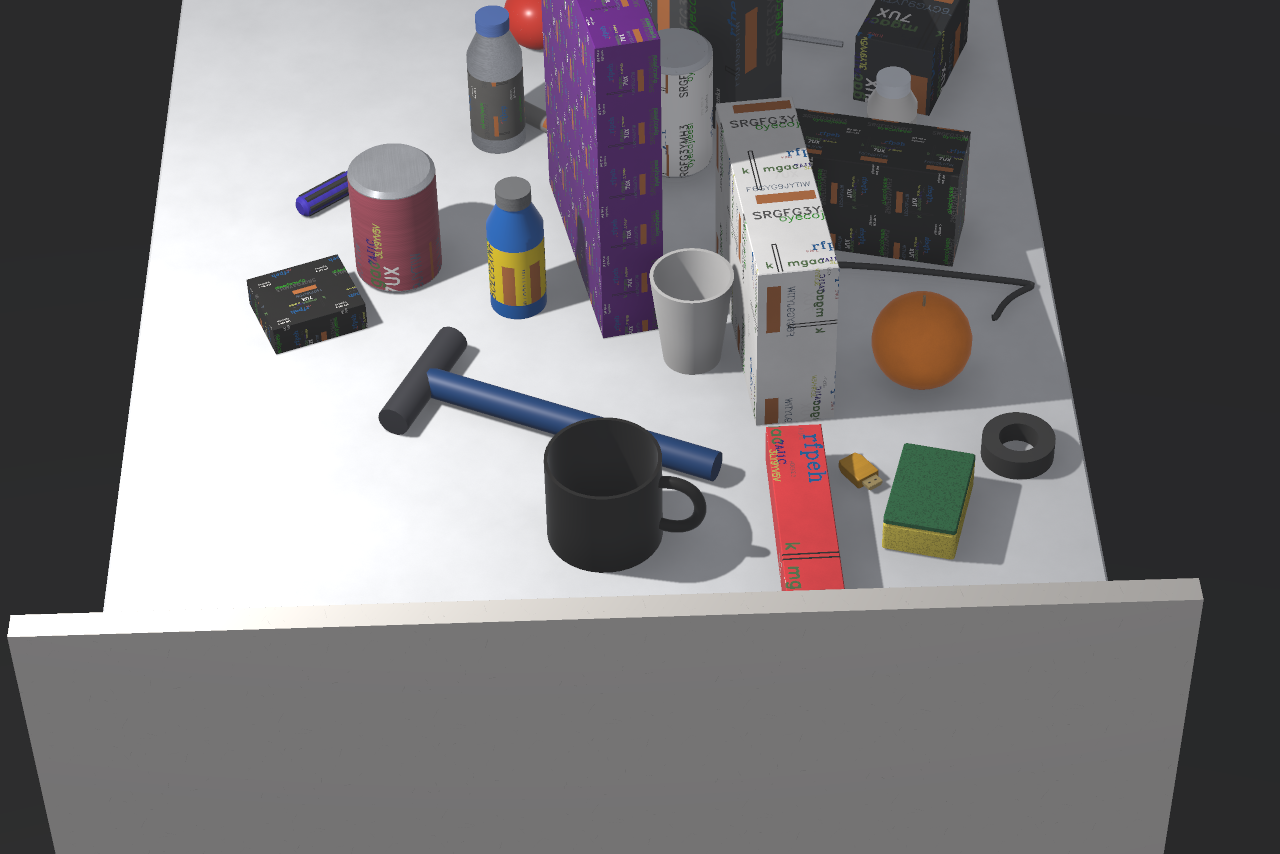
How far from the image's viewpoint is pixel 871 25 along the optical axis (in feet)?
9.335

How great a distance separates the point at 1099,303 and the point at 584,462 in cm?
174.6

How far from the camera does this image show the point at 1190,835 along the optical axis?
3456 mm

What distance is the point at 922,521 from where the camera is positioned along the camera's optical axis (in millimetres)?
2439

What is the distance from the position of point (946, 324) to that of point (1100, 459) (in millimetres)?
1380

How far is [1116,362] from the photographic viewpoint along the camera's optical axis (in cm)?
401.7

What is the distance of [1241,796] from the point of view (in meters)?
3.495

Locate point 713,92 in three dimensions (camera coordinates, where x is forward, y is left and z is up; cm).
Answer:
(282.8, -6.6, 30.0)

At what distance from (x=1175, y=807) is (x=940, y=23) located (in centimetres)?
106.2

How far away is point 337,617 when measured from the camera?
2.103 meters

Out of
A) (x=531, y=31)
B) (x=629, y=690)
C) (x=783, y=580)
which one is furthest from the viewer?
(x=531, y=31)

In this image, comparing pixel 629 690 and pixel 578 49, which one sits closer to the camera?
pixel 629 690

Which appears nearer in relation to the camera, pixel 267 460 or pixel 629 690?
pixel 629 690

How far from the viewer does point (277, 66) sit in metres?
2.934

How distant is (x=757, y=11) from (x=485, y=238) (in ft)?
1.023

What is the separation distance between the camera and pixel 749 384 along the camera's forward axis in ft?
8.479

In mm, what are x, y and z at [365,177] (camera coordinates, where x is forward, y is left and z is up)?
(2637, 230, 209)
